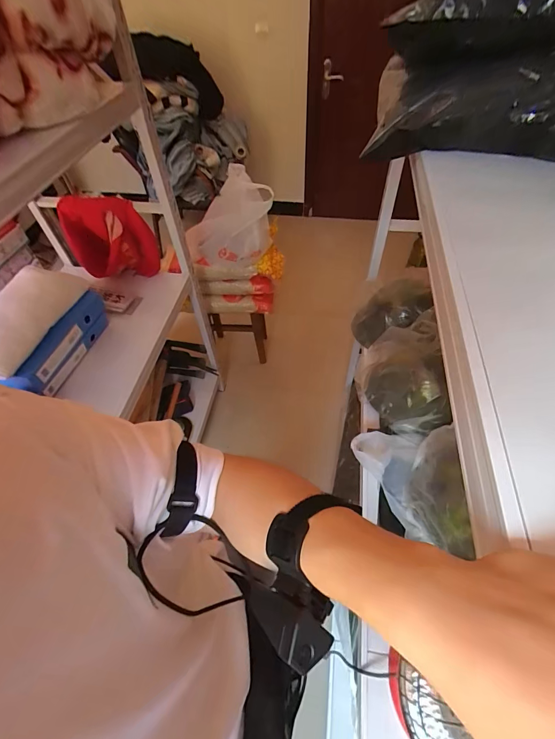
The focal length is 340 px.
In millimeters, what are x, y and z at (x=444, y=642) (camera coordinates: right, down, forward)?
(78, 127, 157)

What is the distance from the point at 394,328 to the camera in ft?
2.77

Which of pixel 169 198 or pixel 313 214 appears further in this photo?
pixel 313 214

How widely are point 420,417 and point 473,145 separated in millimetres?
497

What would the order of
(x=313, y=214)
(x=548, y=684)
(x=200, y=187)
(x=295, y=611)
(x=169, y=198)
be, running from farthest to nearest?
(x=313, y=214)
(x=200, y=187)
(x=169, y=198)
(x=295, y=611)
(x=548, y=684)

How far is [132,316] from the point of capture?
1.08 m

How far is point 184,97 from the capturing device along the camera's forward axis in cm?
184.2

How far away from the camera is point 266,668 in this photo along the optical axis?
18.35 inches

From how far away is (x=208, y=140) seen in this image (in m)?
2.03

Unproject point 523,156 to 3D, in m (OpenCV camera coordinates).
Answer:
(0.325, -0.283, 0.458)

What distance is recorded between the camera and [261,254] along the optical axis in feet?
4.26

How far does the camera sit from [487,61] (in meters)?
0.45

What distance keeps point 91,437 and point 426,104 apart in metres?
0.54

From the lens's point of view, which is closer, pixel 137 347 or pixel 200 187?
pixel 137 347

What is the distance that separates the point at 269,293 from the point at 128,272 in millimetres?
544

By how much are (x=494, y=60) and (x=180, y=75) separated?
1855mm

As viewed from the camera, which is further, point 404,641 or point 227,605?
point 227,605

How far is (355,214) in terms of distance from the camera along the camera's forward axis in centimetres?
240.1

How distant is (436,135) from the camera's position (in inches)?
18.76

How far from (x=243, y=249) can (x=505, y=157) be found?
0.93 meters

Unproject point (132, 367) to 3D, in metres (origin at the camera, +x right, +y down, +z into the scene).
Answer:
(-0.433, -0.004, 1.016)

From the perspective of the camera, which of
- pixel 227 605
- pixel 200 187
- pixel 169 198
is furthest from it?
pixel 200 187

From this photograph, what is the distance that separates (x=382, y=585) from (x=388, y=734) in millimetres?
972
